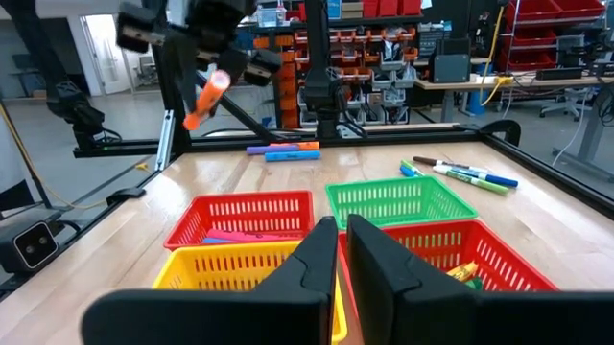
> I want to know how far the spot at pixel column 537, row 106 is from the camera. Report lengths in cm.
Depth: 389.8 centimetres.
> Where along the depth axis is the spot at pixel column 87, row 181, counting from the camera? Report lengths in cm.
The depth is 297.9 centimetres.
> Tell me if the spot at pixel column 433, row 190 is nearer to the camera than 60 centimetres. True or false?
true
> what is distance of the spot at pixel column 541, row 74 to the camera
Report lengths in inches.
Approximately 78.6 inches.
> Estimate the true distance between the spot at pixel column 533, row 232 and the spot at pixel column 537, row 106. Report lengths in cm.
Straight line: 446.4 centimetres.
